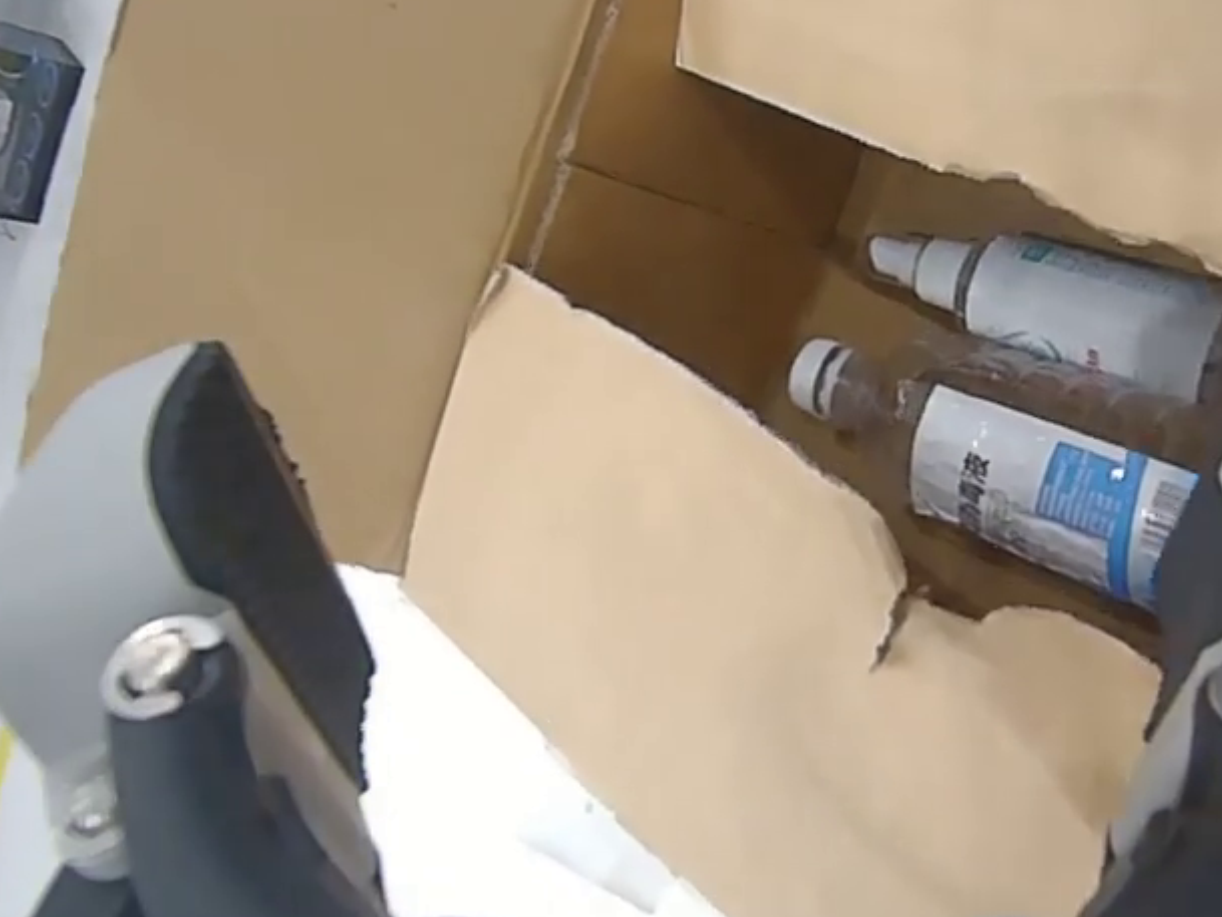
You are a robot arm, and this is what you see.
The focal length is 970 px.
Depth reading at the white bottle at (x=1098, y=318)?
Options: 0.31 meters | 0.21 meters
0.31 meters

In the real world, how wide is the white bottle at (x=1098, y=318)? Round it.
0.04 meters.

